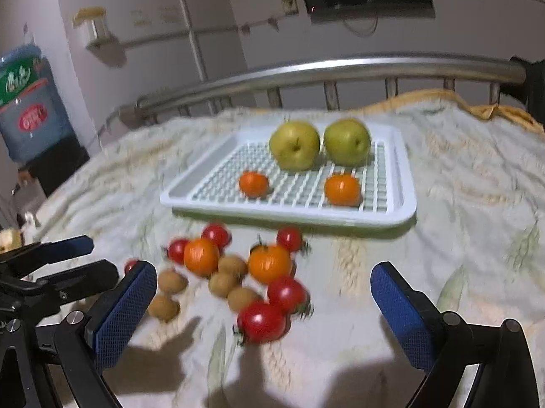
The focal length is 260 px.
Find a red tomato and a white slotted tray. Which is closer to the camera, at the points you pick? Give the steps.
Red tomato: at (217, 233), depth ≈ 27.0 cm
White slotted tray: at (208, 188), depth ≈ 38.0 cm
Comparison: 27.0 < 38.0
Closer to the camera: red tomato
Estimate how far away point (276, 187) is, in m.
0.34
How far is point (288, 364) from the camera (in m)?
0.15
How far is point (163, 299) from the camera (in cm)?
20.5
